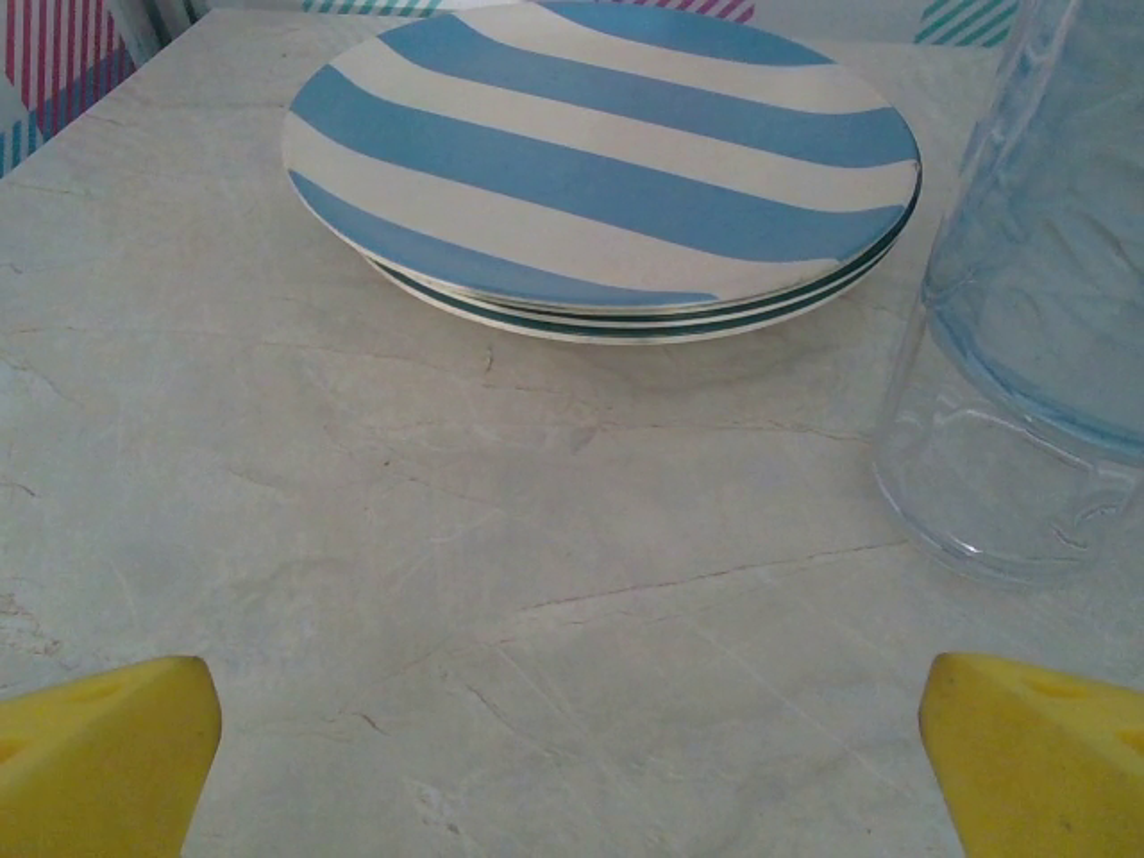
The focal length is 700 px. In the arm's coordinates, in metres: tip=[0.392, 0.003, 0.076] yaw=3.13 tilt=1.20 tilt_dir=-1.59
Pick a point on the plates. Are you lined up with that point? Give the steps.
Plates: pixel (590, 161)
Going straight down, the gripper lands at: (562, 812)
Offset right in the image ≈ 0.010 m
Offset up in the image ≈ 0.177 m
Image right, in the arm's axes = (cos(yaw), sin(yaw)) = (cos(3.13), sin(3.13)) = (-1.000, 0.012)
Image up, in the arm's axes = (-sin(yaw), cos(yaw)) = (-0.012, -1.000)
Move = offset right × image right + offset up × image up = 0.010 × (-1.000, 0.012) + 0.177 × (-0.012, -1.000) = (-0.012, -0.177) m
Target = tip + move = (0.392, 0.003) + (-0.012, -0.177) = (0.380, -0.174) m
Distance to move = √((-0.012)² + (-0.177)²) = 0.177 m
Lined up (within 0.02 m)? 0.177 ≥ 0.02, so no
